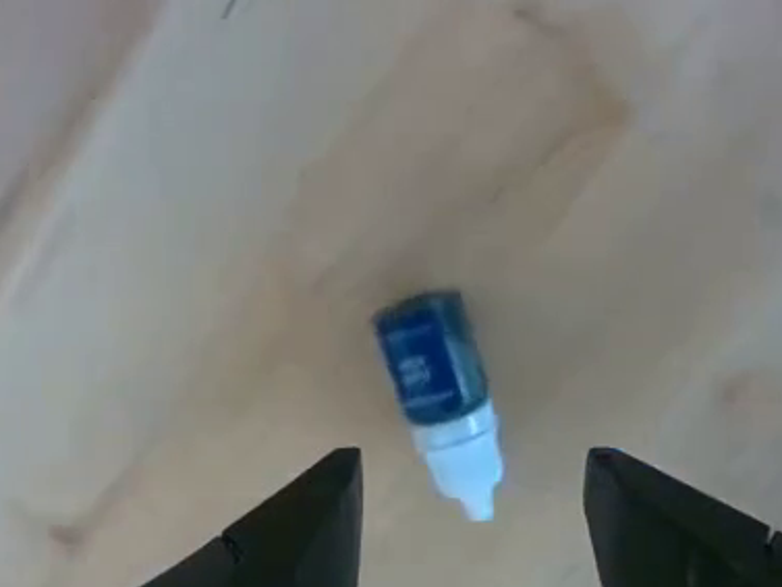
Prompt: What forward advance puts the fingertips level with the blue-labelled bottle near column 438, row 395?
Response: 0.026 m

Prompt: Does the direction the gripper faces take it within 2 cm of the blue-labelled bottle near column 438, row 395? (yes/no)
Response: yes

